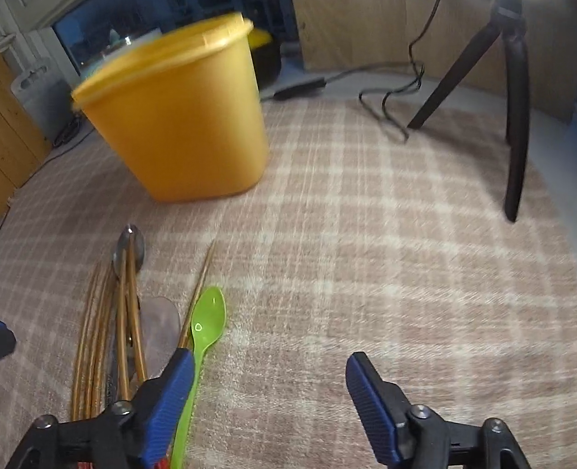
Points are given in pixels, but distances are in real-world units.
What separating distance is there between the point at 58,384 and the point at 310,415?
0.22 metres

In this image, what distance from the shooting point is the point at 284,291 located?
18.9cm

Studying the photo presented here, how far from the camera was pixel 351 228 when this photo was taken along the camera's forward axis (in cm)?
21.3

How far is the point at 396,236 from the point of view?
203 millimetres

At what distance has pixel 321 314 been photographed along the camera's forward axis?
0.17 metres

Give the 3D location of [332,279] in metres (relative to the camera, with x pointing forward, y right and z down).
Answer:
(0.189, 0.030, 0.030)

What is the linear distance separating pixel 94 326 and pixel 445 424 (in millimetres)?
249

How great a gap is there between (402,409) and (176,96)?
20.2 centimetres

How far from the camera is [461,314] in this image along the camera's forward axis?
0.524 feet

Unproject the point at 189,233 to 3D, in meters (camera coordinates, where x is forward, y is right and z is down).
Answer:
(0.234, -0.085, -0.002)

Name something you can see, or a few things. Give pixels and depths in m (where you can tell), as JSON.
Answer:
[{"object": "yellow tub", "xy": [182, 114], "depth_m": 0.174}, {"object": "green spoon", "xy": [198, 350]}]

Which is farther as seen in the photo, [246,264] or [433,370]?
[246,264]

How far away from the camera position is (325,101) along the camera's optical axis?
13.40 inches

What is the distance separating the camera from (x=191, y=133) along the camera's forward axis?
19.0 centimetres

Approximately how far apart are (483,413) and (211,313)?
0.19 m

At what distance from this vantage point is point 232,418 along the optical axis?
0.14 metres

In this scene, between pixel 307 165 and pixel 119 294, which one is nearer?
pixel 119 294

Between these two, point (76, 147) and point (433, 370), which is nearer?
point (433, 370)
